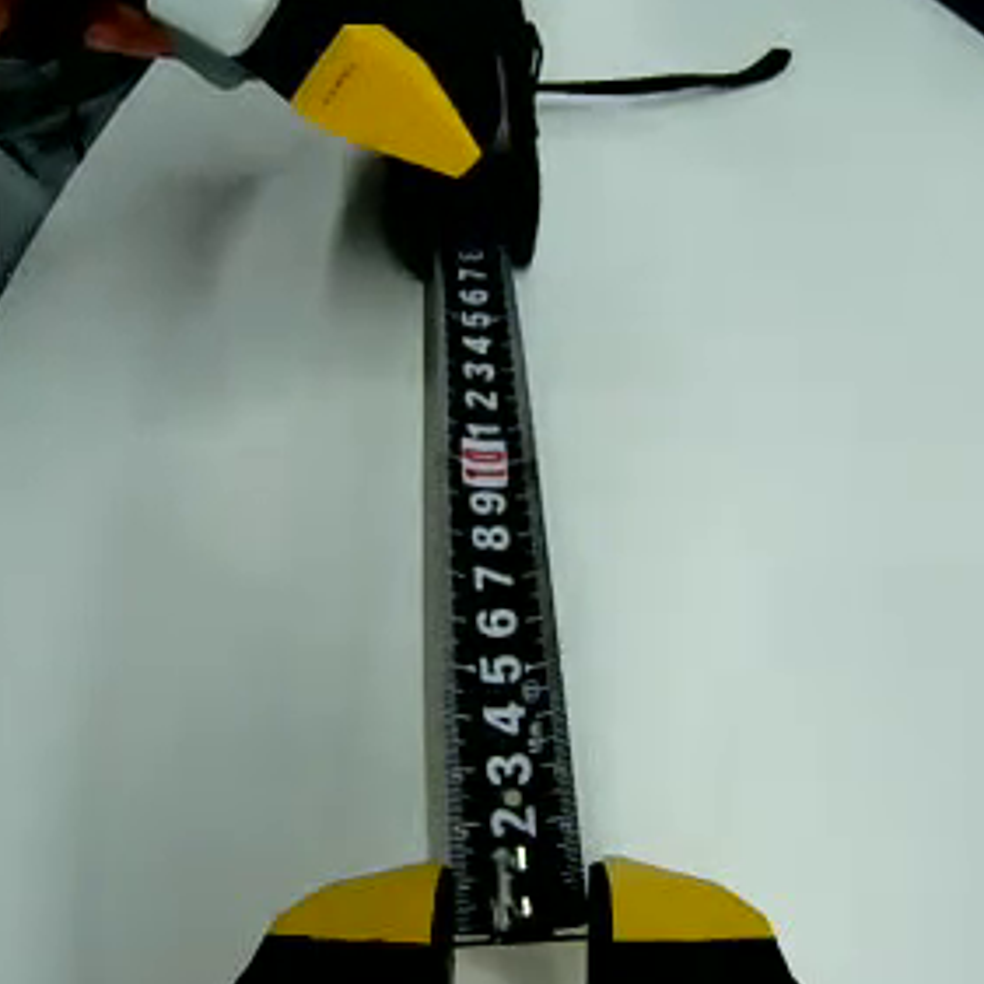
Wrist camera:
- the tape measure - width: 2.2 centimeters
